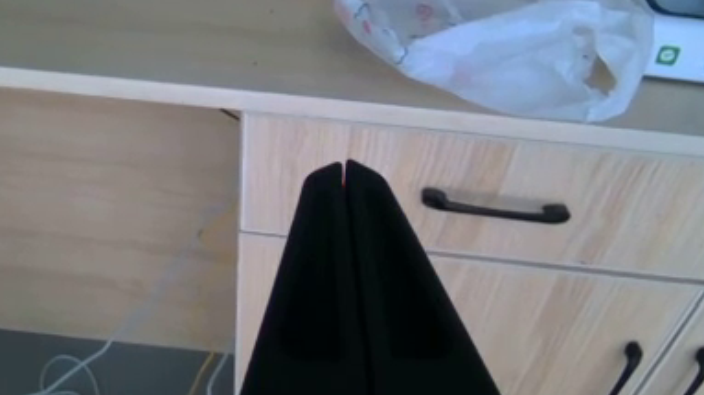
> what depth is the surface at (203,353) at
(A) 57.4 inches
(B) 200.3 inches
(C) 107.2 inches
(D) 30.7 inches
A
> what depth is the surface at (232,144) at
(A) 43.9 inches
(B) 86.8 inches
A
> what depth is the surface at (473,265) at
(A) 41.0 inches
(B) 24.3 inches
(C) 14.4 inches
B
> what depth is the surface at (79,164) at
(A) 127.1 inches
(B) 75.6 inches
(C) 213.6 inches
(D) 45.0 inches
D
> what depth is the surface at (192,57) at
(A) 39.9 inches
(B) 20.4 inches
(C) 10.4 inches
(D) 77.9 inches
B
